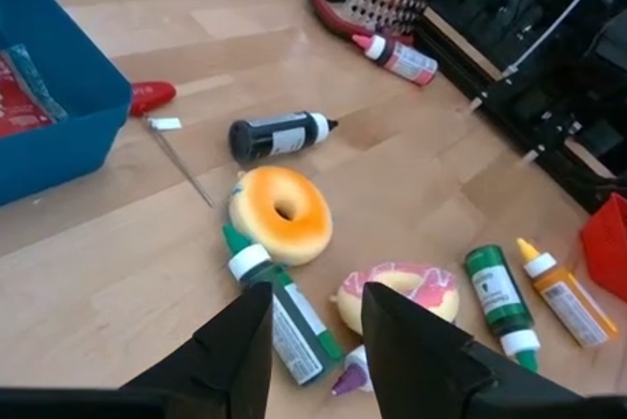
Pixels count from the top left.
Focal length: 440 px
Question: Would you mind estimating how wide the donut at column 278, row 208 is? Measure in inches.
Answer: Around 3.2 in across.

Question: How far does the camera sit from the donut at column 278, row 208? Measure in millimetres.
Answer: Maybe 346 mm.

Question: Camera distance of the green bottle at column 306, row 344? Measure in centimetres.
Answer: It's roughly 27.3 cm from the lens.

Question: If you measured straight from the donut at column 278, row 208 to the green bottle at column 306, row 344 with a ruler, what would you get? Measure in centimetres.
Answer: 11.4 cm

